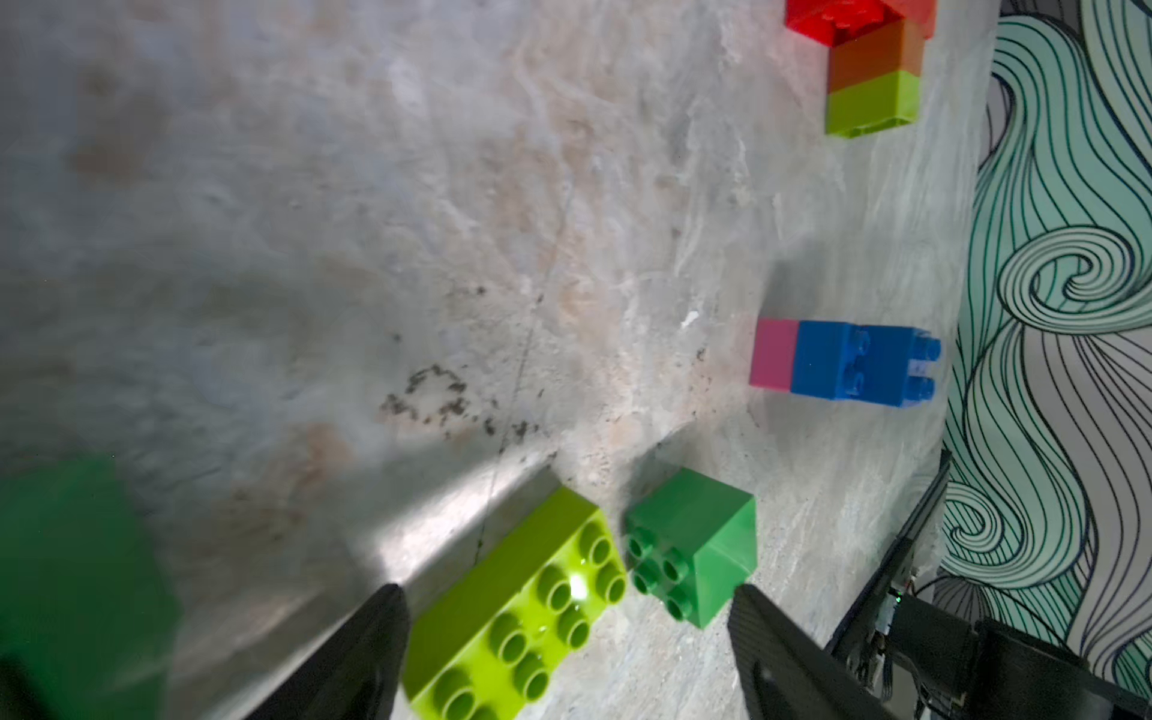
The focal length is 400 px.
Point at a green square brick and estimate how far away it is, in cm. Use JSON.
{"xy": [873, 106], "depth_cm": 20.0}
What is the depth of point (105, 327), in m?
0.069
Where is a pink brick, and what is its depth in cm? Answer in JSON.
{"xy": [774, 353], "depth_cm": 19.3}
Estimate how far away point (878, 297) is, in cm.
30.0
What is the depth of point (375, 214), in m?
0.091
